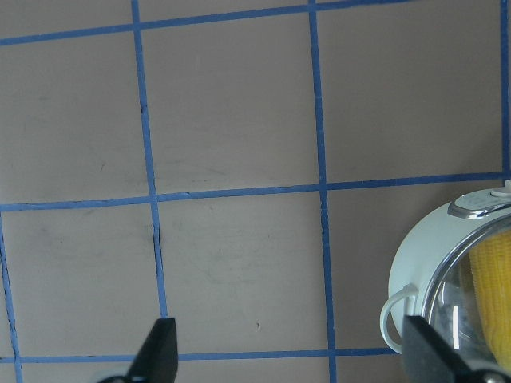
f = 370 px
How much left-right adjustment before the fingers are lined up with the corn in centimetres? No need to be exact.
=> right: 25 cm
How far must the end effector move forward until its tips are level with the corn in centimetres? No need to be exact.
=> 24 cm
